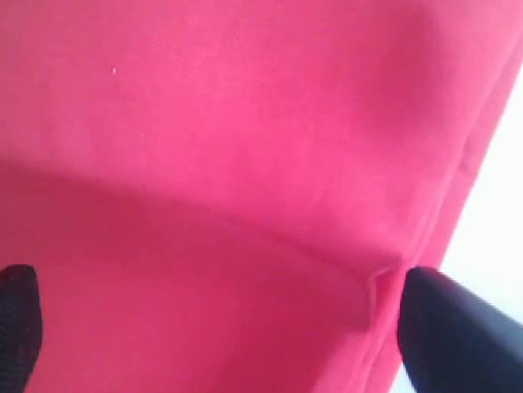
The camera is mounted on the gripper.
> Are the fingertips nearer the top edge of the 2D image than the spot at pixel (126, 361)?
yep
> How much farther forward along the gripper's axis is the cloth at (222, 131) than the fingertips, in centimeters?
2.8 centimeters
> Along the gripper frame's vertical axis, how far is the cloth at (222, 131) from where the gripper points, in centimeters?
up by 3.4 centimeters
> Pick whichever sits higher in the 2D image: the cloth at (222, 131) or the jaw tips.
the cloth at (222, 131)
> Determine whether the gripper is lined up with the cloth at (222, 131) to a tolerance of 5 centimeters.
yep
